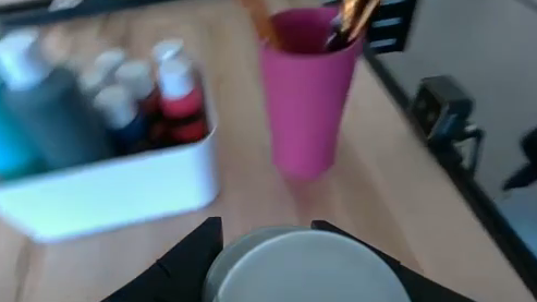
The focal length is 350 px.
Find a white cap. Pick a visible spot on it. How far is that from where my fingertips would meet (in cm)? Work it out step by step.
Where the fingertips would meet: pixel (267, 234), depth ≈ 11.0 cm
White cap: pixel (22, 65), depth ≈ 20.7 cm
Ahead = object depth - fingertip depth = 20.7 - 11.0 = 9.7 cm
Right of the fingertips ≈ -13.6 cm
Down from the fingertips ≈ -8.2 cm
Total distance = sqrt(ahead^2 + right^2 + down^2) = sqrt(9.7^2 + (-13.6)^2 + (-8.2)^2) = 18.6 cm
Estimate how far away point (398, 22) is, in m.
0.70
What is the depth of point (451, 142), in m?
0.32
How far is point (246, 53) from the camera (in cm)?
48.4
